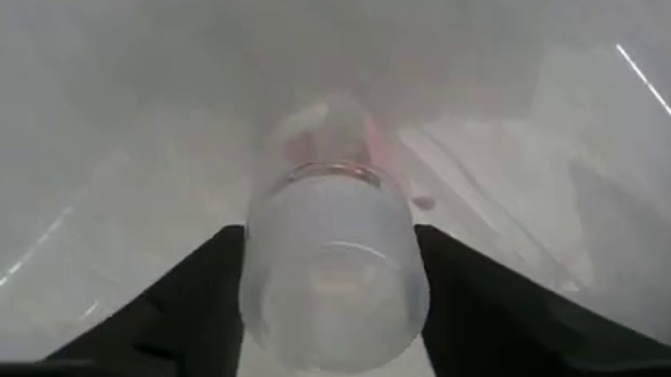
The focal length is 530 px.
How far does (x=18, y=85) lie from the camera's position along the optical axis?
13.3 cm

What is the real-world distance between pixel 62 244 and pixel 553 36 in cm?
14.7

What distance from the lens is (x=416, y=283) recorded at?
89mm

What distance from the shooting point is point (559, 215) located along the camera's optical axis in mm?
149

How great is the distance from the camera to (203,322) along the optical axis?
7.0 centimetres

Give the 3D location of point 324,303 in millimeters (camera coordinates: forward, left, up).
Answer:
(87, 2, -18)

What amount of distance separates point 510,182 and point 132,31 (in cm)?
10.5

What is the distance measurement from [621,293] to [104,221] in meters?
0.151

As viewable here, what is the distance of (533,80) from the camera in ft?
0.433

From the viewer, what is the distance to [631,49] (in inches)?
5.05

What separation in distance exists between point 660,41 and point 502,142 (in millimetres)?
41

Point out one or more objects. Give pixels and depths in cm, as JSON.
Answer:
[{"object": "cylindrical bottle", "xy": [335, 262], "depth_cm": 8.5}]

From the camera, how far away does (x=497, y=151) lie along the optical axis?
5.54 inches

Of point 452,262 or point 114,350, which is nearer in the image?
point 114,350

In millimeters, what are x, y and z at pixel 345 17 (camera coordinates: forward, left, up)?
(125, -2, 41)

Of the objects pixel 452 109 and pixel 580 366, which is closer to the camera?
pixel 580 366

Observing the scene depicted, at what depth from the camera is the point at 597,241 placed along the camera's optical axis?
0.152m
